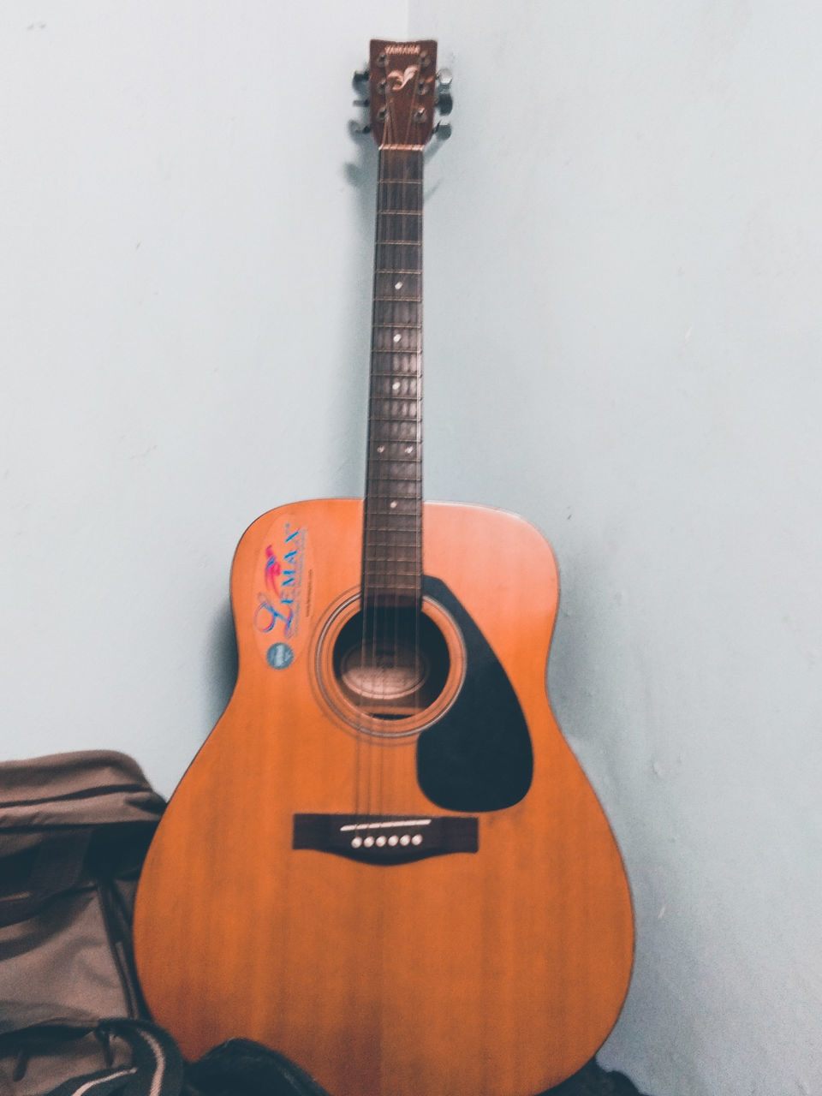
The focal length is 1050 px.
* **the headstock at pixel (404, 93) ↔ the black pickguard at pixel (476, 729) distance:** 65cm
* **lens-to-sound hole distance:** 98cm
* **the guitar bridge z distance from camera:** 85cm
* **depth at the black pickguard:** 89cm
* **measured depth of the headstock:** 108cm
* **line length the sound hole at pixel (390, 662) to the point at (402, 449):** 20cm
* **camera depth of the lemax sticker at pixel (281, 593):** 92cm
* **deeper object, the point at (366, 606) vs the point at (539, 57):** the point at (539, 57)
